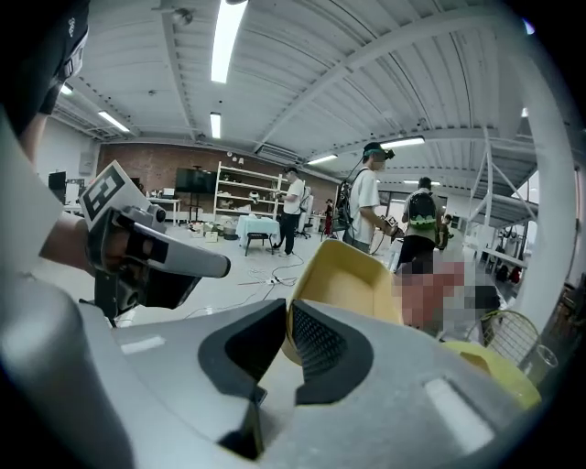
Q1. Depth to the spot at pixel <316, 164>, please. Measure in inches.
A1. Approximately 202.1 inches.

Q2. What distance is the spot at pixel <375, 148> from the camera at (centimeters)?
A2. I'd estimate 98.1 centimeters.

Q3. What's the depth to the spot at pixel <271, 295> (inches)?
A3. The camera is 57.9 inches from the spot at pixel <271, 295>.

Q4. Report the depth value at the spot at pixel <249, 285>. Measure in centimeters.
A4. Depth: 158.7 centimeters.

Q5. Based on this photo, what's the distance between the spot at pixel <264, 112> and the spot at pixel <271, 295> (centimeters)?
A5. About 332.8 centimeters, straight-line.

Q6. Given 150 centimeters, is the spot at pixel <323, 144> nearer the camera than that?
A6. No

